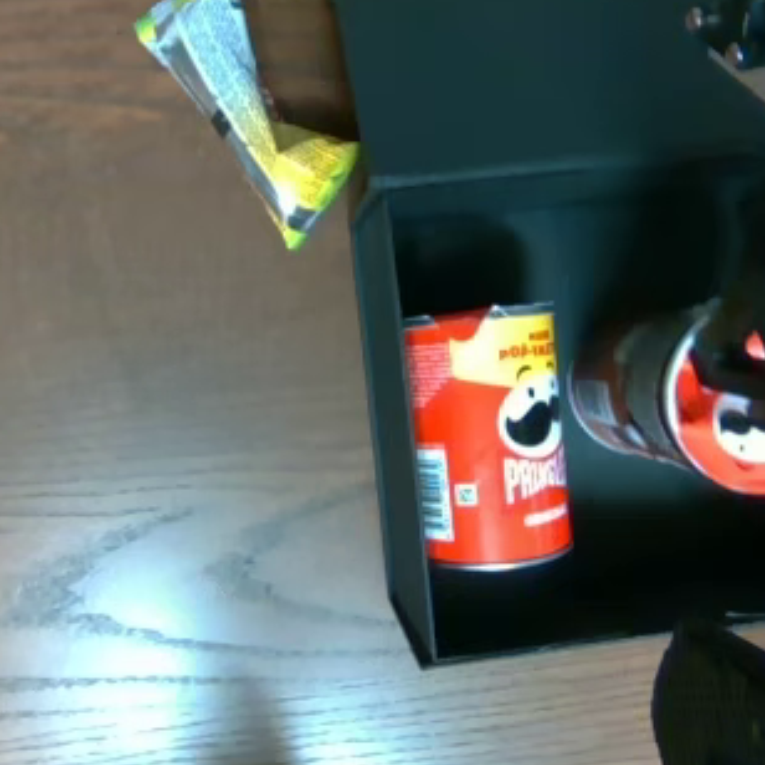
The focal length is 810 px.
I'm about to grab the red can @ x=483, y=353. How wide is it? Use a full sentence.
The red can @ x=483, y=353 is approximately 5.6 cm in width.
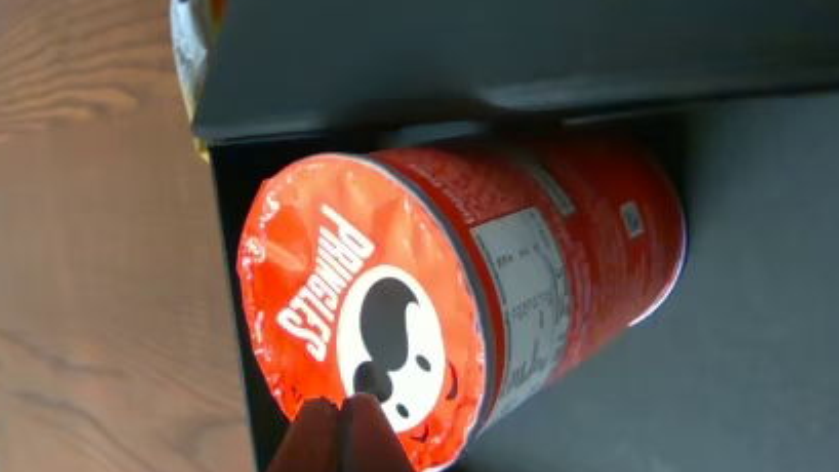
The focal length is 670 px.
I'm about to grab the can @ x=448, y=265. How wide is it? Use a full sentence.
The can @ x=448, y=265 is approximately 5.7 cm in width.
